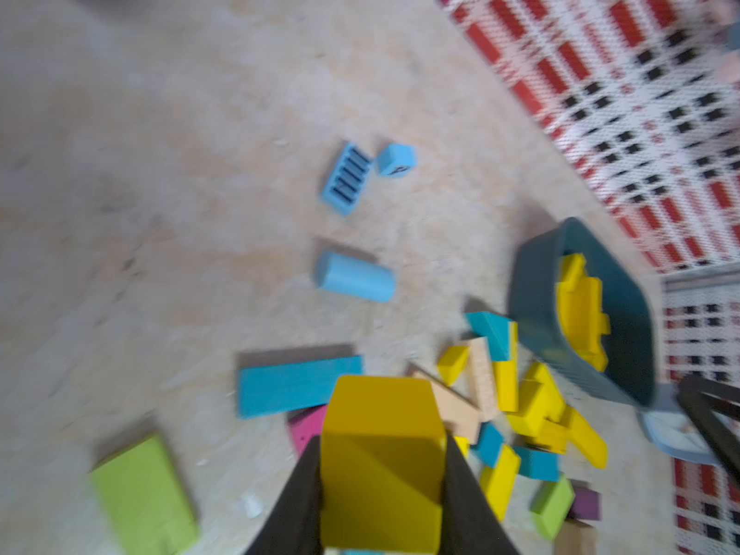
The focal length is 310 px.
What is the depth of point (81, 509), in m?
0.16
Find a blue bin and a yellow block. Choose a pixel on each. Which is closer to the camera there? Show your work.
Blue bin: pixel (628, 322), depth ≈ 46.6 cm
Yellow block: pixel (384, 440), depth ≈ 7.6 cm
Compare the depths: 7.6 < 46.6
Closer to the camera: yellow block
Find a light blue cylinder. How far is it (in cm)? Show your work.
Position in the image: (344, 274)
Edge pixels: (350, 294), (360, 260)
Size in pixels = √((360 - 350)² + (294 - 260)²) = 35 px
True size ≈ 2.6 cm
Distance = focal length · true size / size in pixels = 310 · 2.6 / 35 = 23.0 cm
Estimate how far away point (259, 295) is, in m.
0.23
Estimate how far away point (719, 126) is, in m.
0.48
